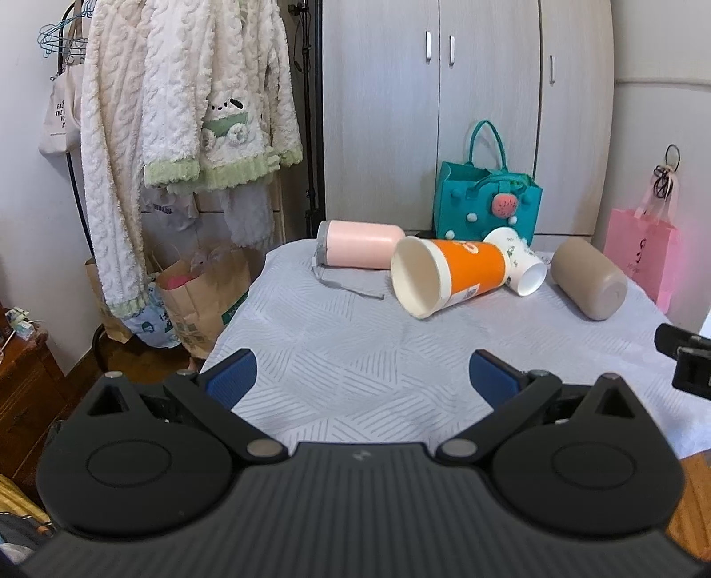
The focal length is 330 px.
Tell me the distance from the viewpoint to the textured cloth counter located at x=355, y=351. Use millimetres. Answer in a sentence.

The camera is separated from the textured cloth counter located at x=355, y=351 by 317 mm.

At what distance from the camera does the spot at pixel x=326, y=40 appear (millimetres)? Answer in a sentence.

The spot at pixel x=326, y=40 is at a depth of 802 mm.

Distance of the spot at pixel x=217, y=138 relative to the textured cloth counter located at x=355, y=351 (millimetres)? Answer in a sentence.

From the textured cloth counter located at x=355, y=351 to the spot at pixel x=217, y=138 it is 575 mm.

What's the distance from my viewpoint to the spot at pixel x=161, y=116 (millimetres)? Answer in a sentence.

The picture puts the spot at pixel x=161, y=116 at a depth of 494 mm.

Which one is closer up, the spot at pixel x=286, y=422 or the spot at pixel x=155, y=137? Answer in a sentence.

Looking at the spot at pixel x=286, y=422 and the spot at pixel x=155, y=137, the camera sits closer to the spot at pixel x=286, y=422.

how far between the spot at pixel x=155, y=137 and the spot at pixel x=529, y=171
Use millimetres. Answer in a sentence.

The spot at pixel x=155, y=137 and the spot at pixel x=529, y=171 sit about 1097 mm from each other.

